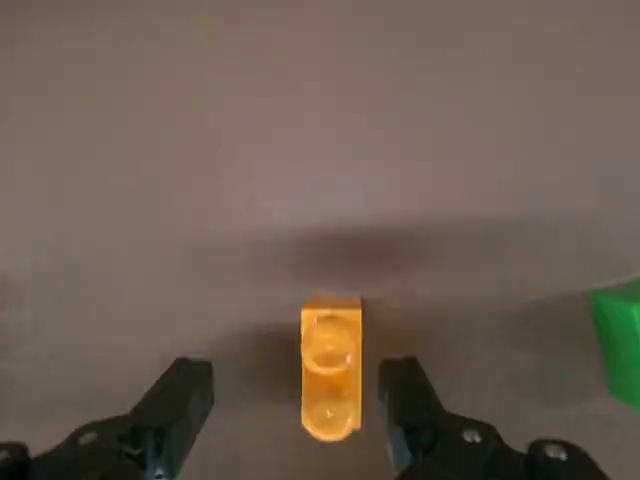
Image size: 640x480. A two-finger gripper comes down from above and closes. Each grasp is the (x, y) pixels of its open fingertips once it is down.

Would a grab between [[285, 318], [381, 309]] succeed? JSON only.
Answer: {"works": true}

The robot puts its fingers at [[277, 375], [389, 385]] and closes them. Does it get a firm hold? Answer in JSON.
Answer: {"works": true}

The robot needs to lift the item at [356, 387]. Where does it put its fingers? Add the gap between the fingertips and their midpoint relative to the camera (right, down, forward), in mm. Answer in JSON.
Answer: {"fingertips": [[285, 357], [381, 359]], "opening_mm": 51, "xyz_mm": [5, 61, 207]}

